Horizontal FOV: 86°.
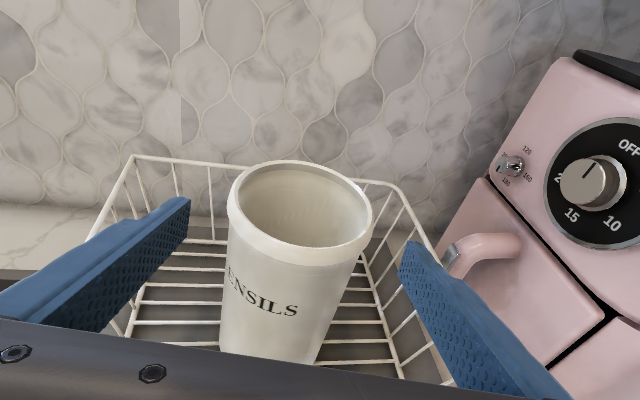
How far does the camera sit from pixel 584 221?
301 millimetres

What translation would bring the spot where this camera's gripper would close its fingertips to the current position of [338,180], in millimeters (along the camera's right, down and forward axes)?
(29, -40, 89)

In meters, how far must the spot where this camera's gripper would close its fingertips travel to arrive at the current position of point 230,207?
0.06

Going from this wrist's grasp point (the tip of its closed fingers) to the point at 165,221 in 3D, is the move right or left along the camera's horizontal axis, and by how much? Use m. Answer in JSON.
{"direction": "left", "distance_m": 0.059}

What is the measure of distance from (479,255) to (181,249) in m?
0.36

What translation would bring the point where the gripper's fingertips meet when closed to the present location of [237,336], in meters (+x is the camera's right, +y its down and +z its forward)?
(-0.057, 0.093, 0.086)

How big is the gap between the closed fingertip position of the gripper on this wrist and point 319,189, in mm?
106

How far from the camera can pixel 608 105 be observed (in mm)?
293

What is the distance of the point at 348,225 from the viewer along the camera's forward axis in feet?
0.97

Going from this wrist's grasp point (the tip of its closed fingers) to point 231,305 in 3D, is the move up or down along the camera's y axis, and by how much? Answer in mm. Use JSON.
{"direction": "down", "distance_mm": 63}

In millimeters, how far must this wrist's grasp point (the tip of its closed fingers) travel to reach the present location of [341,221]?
104

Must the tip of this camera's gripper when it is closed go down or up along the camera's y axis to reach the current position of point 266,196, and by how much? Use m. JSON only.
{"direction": "up", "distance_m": 0.026}

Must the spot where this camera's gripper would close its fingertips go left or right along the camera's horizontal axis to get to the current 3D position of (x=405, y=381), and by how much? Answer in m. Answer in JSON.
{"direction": "right", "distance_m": 0.032}

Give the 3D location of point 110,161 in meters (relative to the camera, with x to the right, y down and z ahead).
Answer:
(-0.268, -0.049, 0.440)

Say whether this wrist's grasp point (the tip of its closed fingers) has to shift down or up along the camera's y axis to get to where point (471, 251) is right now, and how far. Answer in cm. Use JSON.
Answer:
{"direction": "down", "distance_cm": 3.0}

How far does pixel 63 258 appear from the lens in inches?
4.40

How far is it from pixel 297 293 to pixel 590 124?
11.55 inches

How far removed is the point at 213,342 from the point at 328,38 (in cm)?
34.8

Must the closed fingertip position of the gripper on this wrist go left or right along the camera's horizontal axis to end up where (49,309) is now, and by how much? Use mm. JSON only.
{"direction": "left", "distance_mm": 57}

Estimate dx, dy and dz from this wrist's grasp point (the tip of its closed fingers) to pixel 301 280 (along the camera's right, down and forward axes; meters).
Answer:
(0.000, 0.031, 0.026)
